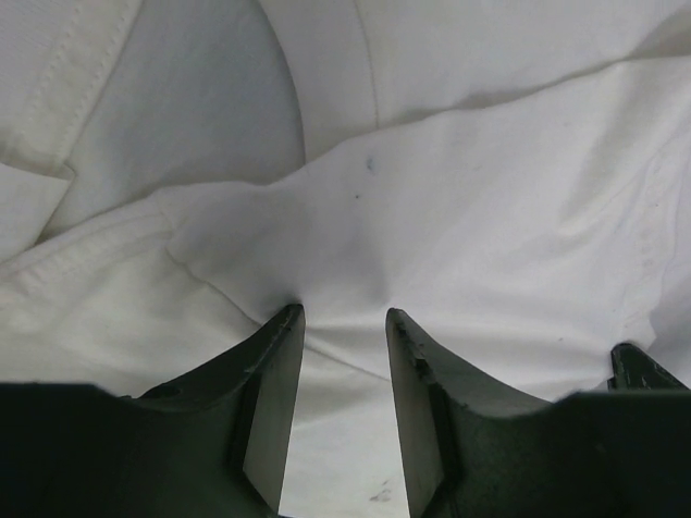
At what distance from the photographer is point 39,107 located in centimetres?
9.3

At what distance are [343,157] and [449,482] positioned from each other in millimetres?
90

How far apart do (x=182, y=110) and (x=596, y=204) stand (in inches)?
6.29

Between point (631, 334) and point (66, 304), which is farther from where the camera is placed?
point (631, 334)

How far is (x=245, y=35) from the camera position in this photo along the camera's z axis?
0.325ft

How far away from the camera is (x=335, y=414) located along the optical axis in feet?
0.635

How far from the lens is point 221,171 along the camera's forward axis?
11.5 cm

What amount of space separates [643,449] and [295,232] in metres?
0.111

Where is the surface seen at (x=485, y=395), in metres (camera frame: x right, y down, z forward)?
(0.025, 0.024, 0.074)

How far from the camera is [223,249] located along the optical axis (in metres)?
0.128

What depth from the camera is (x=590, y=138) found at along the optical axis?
152 mm

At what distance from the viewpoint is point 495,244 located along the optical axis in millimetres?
166

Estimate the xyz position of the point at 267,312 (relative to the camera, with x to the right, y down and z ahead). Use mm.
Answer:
(-27, 19, 147)

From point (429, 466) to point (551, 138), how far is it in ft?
0.398

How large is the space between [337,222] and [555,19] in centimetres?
8.7

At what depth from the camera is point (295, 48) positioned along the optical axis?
104 millimetres

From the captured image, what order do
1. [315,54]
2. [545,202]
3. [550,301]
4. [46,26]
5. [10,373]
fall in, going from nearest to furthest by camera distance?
[46,26] < [315,54] < [10,373] < [545,202] < [550,301]

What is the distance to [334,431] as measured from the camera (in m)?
0.201

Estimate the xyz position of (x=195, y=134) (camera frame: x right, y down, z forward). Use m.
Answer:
(-0.038, -0.032, 0.107)

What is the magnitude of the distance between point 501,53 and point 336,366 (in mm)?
126

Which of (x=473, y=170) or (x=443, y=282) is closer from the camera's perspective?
(x=473, y=170)

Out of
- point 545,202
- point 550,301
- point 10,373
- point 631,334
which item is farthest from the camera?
point 631,334
